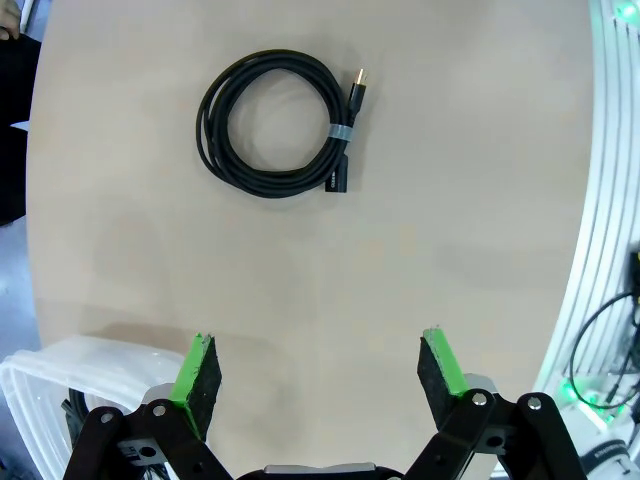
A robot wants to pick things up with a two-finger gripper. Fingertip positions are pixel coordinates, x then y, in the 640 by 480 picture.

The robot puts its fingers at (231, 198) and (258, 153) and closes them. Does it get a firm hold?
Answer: Yes

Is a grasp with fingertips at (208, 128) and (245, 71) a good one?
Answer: No

